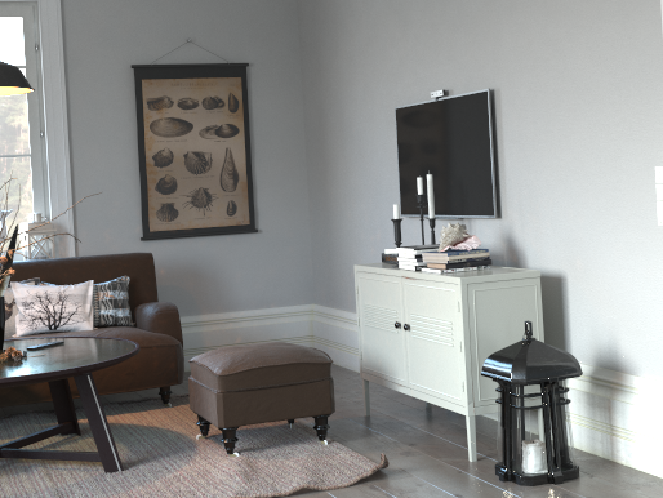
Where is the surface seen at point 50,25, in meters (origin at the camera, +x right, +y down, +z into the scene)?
(-1.77, -1.41, 7.15)

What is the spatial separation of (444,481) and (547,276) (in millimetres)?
1097

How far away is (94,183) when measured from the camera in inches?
287

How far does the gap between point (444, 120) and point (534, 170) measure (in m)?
0.83

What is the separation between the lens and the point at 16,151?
7.16 metres

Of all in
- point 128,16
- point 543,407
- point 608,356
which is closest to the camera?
point 543,407

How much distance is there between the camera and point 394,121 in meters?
6.42

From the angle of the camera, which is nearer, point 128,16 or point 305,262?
point 128,16

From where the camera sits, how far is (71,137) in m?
7.24

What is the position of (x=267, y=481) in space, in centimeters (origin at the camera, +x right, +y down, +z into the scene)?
(-25, 91, 455)

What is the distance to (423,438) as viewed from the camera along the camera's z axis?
522 cm

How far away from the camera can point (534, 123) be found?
504 cm

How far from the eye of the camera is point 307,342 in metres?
7.82

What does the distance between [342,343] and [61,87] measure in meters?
2.41

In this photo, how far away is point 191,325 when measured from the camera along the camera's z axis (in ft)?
24.7

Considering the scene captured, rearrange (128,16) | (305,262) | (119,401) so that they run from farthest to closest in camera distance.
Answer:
1. (305,262)
2. (128,16)
3. (119,401)

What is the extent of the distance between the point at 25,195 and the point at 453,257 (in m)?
3.34

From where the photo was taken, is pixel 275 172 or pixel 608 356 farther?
pixel 275 172

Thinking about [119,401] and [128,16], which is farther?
[128,16]

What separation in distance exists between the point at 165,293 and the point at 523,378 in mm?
3688

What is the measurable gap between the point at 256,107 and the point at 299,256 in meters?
1.05

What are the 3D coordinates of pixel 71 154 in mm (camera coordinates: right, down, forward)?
(-1650, -603, 7243)

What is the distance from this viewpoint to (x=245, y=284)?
769 centimetres
